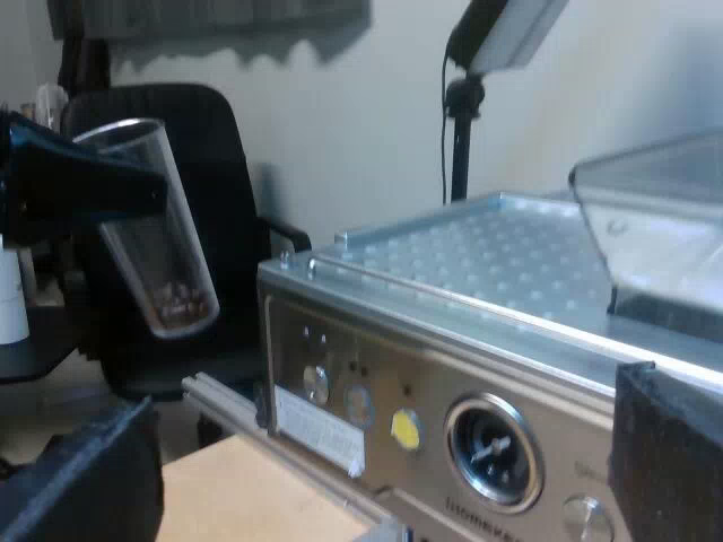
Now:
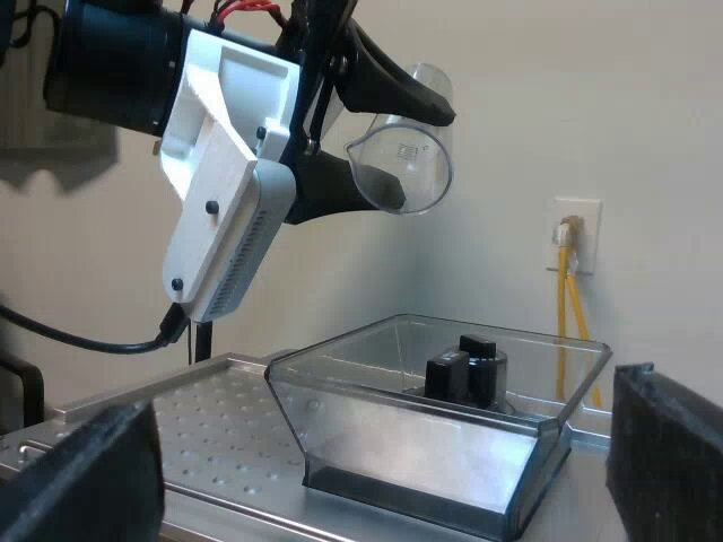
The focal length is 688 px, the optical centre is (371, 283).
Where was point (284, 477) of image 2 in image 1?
[582, 304]
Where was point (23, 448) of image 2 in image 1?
[312, 264]
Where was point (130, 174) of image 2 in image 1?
[383, 36]
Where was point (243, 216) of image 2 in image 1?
out of view
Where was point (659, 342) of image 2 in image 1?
out of view
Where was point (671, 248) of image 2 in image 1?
out of view
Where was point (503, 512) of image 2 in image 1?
out of view
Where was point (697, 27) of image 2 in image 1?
out of view
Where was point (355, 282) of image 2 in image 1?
[622, 138]
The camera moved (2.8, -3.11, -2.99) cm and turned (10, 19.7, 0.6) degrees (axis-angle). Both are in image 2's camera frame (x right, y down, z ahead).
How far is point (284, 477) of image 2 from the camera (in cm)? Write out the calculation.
Same point in image 1: (582, 304)
Lens distortion: small
Without the rotation = (582, 304) rotated by (-10, -19.7, -0.6) degrees = (341, 423)
Parallax in x = 341 - 284 = 57 px
Pixels from centre = 341 - 371 = -30 px
Depth = (focal length · move right - pixels from centre · move ahead) / parallax = (688 · 2.8 - (-30) · (-2.99)) / 57 = (1926.4 - 89.7) / 57 = 1836.7 / 57 = 32.2 cm
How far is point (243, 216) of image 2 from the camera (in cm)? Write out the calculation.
Same point in image 1: out of view, so can't triangulate
Depth ≈ 27.8 cm
